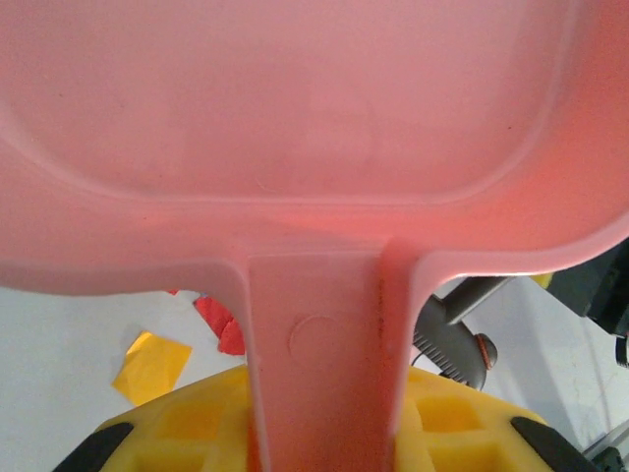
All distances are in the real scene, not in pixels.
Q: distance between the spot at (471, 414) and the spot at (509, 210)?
41 mm

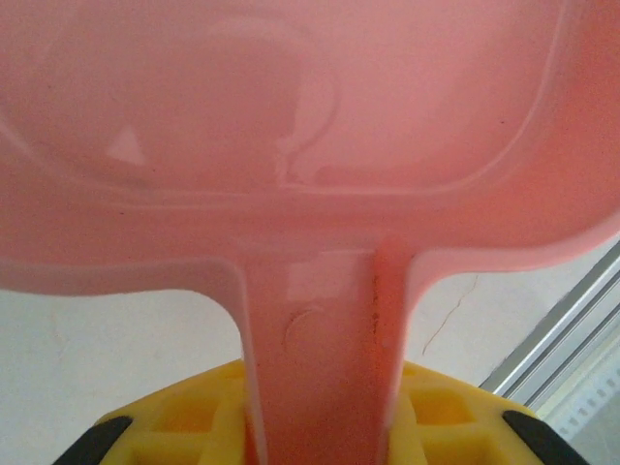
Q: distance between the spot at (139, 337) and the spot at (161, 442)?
109 mm

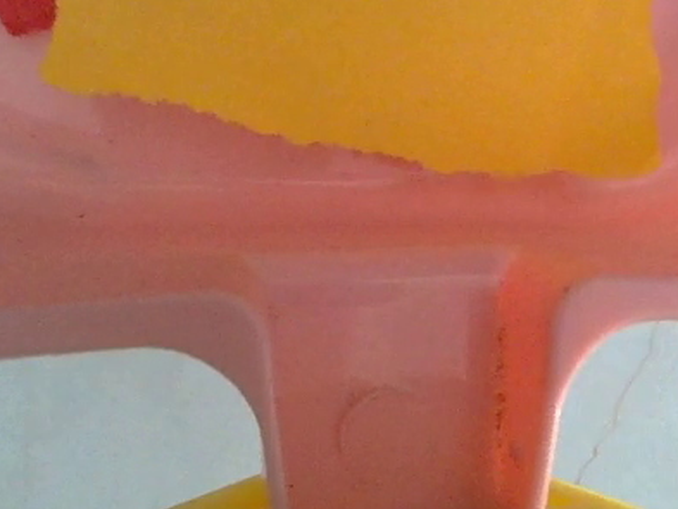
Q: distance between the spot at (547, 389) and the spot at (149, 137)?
54 mm

